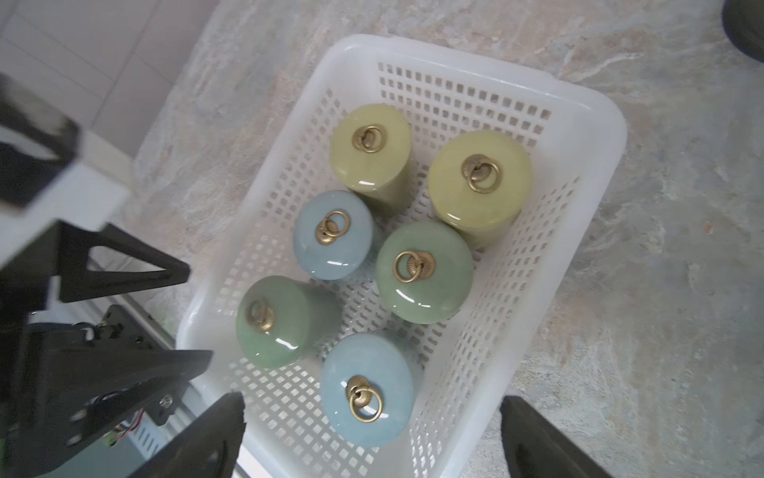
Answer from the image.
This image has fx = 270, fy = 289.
Q: If you widened the canvas to add room next to the tea canister at pixel (481,171) on the side away from the green jar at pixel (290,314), which edge would you extend, right or left? Answer in JSON.
A: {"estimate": "right"}
Q: Printing this photo line by line beginning at the top, would the green jar start printing later than the tea canister at pixel (481,171)? Answer in JSON.
A: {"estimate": "yes"}
Q: To approach the tea canister at pixel (481,171) from its side facing toward the gripper, should you come in from the right or left, in the camera's view? Answer in JSON.
A: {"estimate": "left"}
